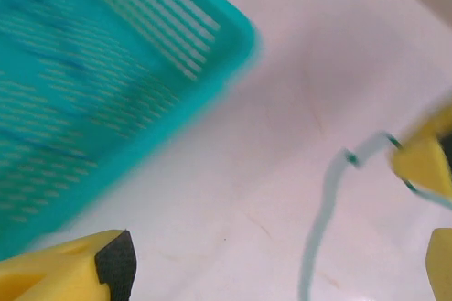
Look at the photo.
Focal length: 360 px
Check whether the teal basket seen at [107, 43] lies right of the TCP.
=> no
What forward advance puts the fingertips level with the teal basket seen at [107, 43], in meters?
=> It's 0.28 meters.
